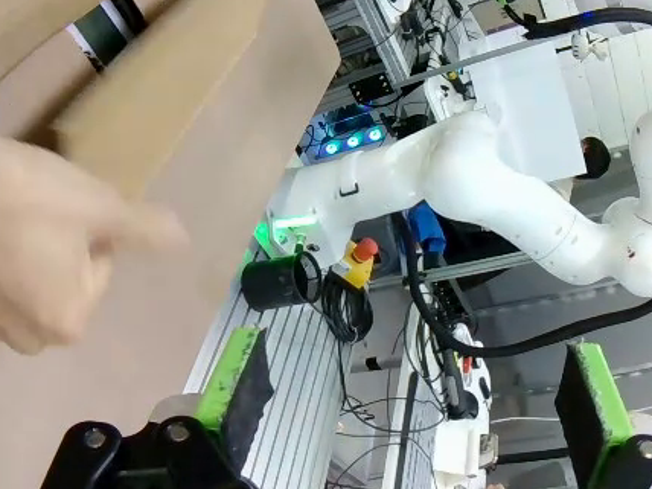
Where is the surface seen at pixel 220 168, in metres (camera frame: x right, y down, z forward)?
(-0.125, -0.088, 0.633)

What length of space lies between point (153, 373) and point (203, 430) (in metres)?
0.380

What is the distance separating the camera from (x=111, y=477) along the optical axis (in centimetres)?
9.0

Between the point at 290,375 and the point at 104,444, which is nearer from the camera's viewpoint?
the point at 104,444

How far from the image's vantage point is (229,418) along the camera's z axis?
109 millimetres

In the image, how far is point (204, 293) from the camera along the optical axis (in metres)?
0.542

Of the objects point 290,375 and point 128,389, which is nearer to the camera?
point 128,389

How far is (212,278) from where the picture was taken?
22.05 inches

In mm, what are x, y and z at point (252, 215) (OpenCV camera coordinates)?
(-90, -34, 660)

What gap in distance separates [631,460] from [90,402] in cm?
39.1

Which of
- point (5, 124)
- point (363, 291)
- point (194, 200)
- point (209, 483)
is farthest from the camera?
point (363, 291)

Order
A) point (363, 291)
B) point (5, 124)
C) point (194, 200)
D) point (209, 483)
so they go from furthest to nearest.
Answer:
point (363, 291) → point (194, 200) → point (5, 124) → point (209, 483)

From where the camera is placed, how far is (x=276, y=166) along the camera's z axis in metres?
0.746

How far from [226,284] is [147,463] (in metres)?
0.488

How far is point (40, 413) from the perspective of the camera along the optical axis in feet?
1.126

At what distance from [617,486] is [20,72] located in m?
0.479

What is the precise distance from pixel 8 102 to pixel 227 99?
338 mm

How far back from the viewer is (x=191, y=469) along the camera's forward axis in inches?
3.51

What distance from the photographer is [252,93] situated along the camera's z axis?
2.440 ft

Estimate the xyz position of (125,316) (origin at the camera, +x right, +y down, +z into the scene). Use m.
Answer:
(-0.171, 0.060, 0.446)

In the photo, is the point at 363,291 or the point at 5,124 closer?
the point at 5,124

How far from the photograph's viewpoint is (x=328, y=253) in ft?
2.521

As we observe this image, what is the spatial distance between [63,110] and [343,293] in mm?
448
